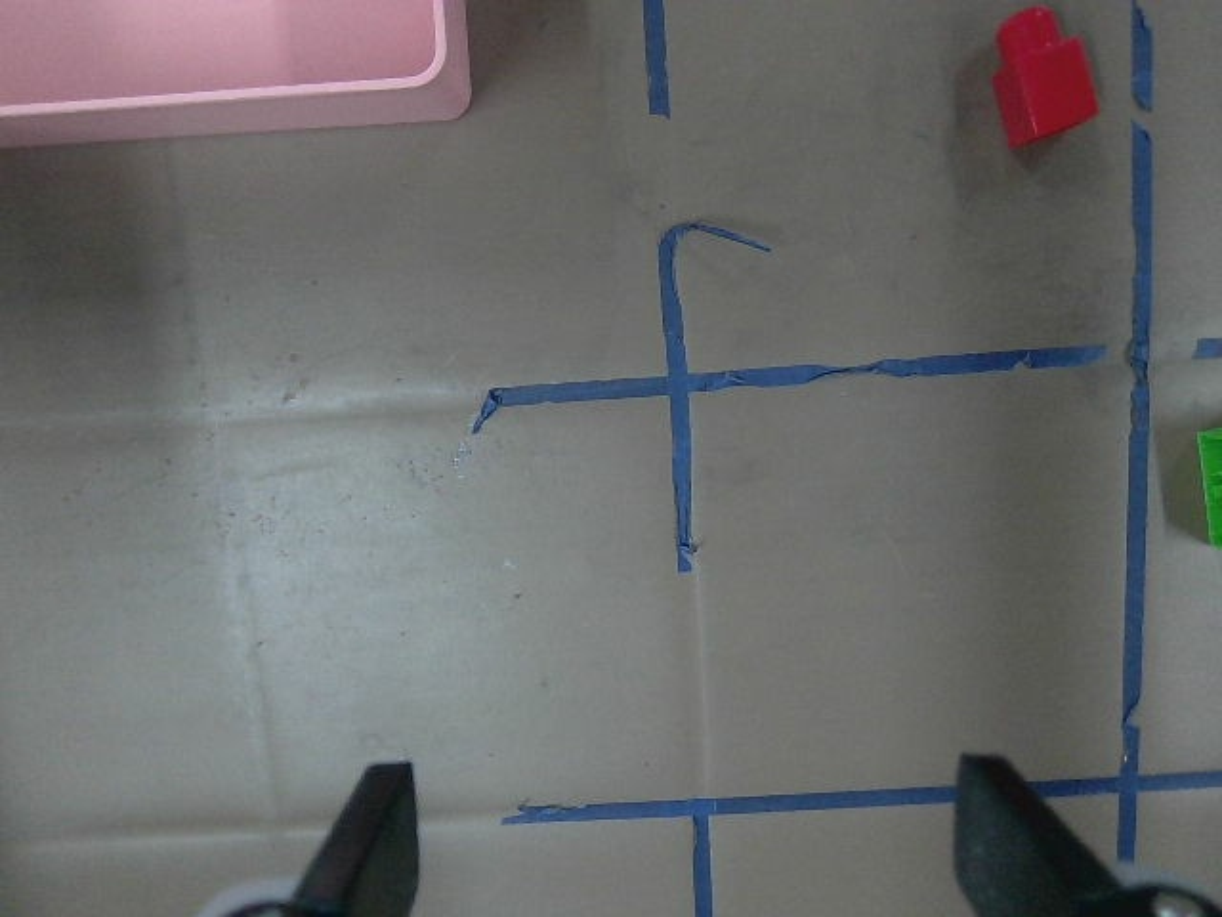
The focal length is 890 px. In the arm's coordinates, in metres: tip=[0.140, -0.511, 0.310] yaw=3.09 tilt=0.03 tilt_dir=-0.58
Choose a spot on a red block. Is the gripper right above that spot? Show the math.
Red block: pixel (1043, 79)
Going straight down, the gripper lands at: (657, 510)
Error right in the picture ≈ 0.179 m
Error up in the picture ≈ 0.204 m
Picture right, in the arm's axes = (cos(yaw), sin(yaw)) = (cos(3.09), sin(3.09)) = (-0.999, 0.052)
Picture up, in the arm's axes = (-sin(yaw), cos(yaw)) = (-0.052, -0.999)
Move = error right * picture right + error up * picture up = 0.179 * (-0.999, 0.052) + 0.204 * (-0.052, -0.999) = (-0.189, -0.194) m
Goal = tip + move = (0.140, -0.511) + (-0.189, -0.194) = (-0.049, -0.705) m
Distance to move = sqrt((-0.189)^2 + (-0.194)^2) = 0.271 m
Lined up (within 0.02 m)? 0.271 >= 0.02, so no
